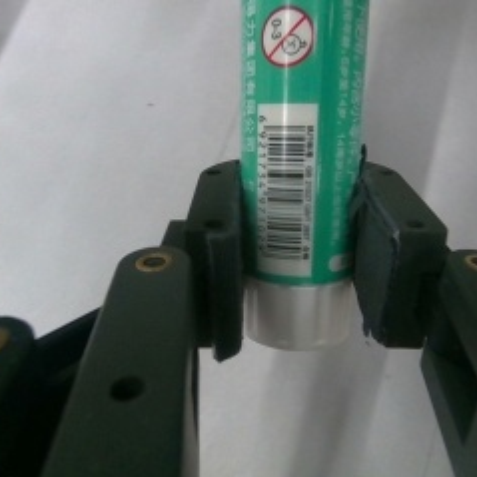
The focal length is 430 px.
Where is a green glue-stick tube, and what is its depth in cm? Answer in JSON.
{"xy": [304, 34], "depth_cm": 7.3}
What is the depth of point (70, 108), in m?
0.183
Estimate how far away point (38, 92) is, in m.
0.190
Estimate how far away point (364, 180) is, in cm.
8.9
